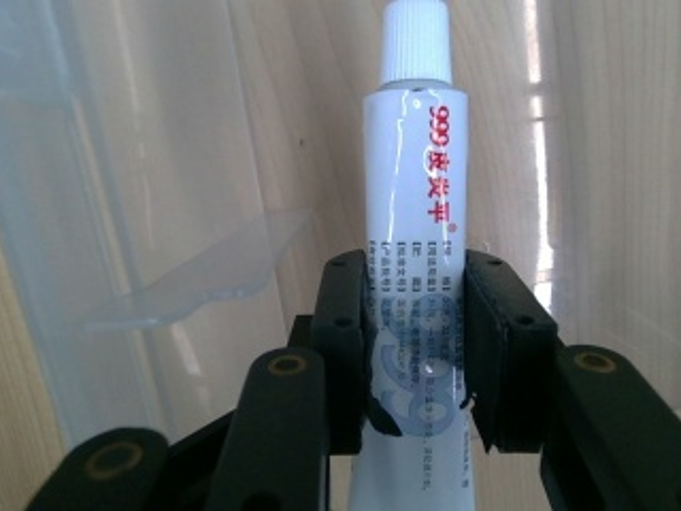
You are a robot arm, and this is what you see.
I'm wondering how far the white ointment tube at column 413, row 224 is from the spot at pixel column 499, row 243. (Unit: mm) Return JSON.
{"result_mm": 72}
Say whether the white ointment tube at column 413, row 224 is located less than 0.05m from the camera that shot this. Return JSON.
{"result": false}
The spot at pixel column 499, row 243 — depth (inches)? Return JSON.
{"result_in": 6.0}
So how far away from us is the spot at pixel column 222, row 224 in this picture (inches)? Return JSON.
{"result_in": 6.0}
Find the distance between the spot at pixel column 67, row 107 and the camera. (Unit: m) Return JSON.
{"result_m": 0.147}
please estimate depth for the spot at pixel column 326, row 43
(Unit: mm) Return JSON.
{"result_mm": 140}
